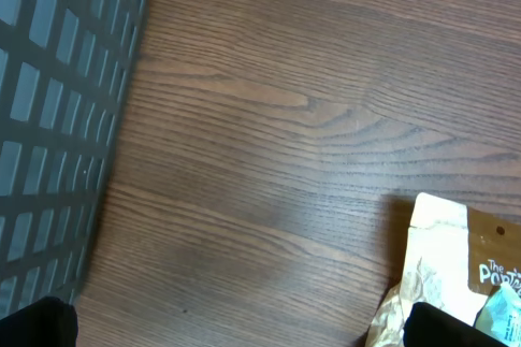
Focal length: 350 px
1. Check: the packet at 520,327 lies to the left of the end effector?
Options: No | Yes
No
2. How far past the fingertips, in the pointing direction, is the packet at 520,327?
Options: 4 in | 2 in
4 in
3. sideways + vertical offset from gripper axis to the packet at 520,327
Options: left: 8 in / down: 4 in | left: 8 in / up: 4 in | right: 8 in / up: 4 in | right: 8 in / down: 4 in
right: 8 in / down: 4 in
